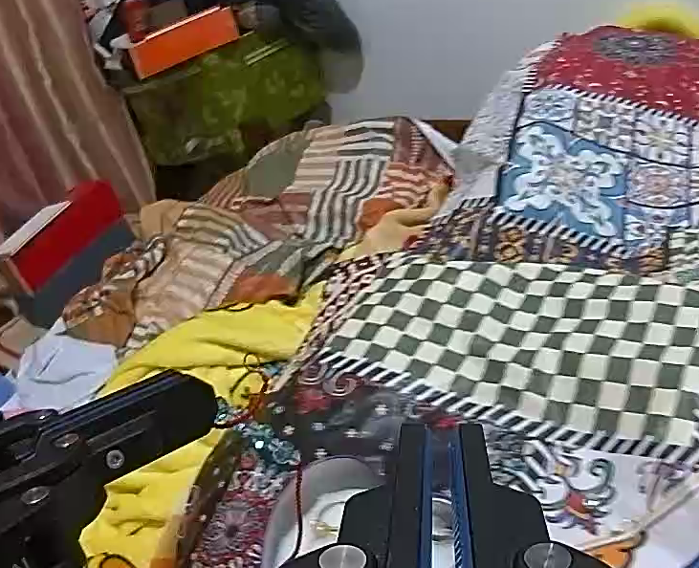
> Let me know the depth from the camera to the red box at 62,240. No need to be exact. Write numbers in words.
One hundred nine centimetres.
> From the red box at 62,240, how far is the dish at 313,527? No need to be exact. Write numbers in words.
One hundred two centimetres.
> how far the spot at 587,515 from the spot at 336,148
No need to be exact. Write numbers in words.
Ninety-four centimetres.
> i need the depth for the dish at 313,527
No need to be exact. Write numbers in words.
Twenty-seven centimetres.
